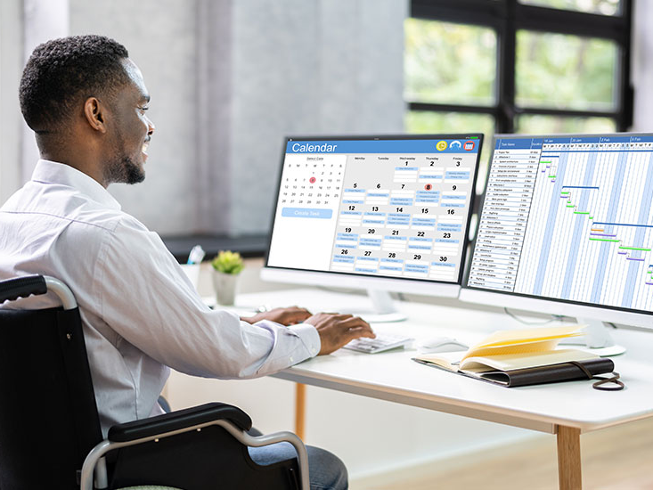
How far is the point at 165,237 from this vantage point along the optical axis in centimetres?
316

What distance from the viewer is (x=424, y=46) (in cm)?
422

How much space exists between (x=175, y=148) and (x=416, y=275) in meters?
1.42

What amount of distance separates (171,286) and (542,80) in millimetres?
3687

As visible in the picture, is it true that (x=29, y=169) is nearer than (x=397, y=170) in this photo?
No

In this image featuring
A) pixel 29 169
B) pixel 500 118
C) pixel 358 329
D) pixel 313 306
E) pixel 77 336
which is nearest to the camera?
pixel 77 336

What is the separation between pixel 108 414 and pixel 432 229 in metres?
0.90

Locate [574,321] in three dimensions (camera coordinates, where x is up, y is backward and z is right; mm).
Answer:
(-187, -2231, 609)

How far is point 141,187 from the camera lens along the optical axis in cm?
309

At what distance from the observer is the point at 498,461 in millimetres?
3275

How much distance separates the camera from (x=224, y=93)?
314 centimetres

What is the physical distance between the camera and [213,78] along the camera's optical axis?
3.18 m

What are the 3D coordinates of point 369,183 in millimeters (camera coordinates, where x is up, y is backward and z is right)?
(142, -2113, 99)

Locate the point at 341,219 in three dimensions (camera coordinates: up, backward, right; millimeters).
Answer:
(60, -2135, 36)

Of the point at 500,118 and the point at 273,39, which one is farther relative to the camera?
the point at 500,118

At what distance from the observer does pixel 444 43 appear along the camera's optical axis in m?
4.29

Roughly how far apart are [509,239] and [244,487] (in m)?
0.77

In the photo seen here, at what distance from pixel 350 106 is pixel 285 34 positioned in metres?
0.36

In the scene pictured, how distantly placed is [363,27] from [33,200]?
2.17 m

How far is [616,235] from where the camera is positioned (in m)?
1.72

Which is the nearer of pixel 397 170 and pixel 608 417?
pixel 608 417

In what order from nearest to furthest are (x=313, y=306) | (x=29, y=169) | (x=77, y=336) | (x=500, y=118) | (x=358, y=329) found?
(x=77, y=336) < (x=358, y=329) < (x=313, y=306) < (x=29, y=169) < (x=500, y=118)

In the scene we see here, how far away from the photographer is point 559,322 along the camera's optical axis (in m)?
2.03
